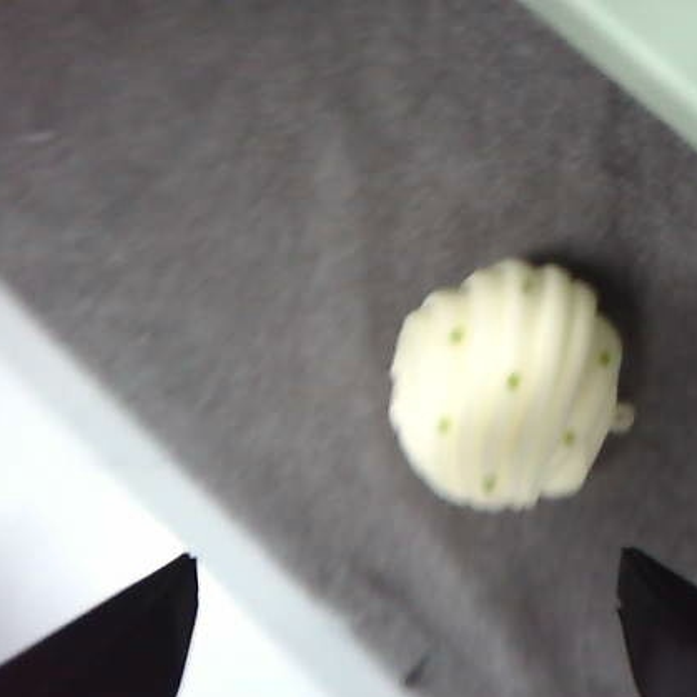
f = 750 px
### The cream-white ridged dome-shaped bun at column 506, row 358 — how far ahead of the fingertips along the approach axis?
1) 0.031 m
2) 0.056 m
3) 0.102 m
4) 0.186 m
2

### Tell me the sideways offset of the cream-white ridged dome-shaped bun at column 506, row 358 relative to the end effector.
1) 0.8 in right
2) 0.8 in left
1

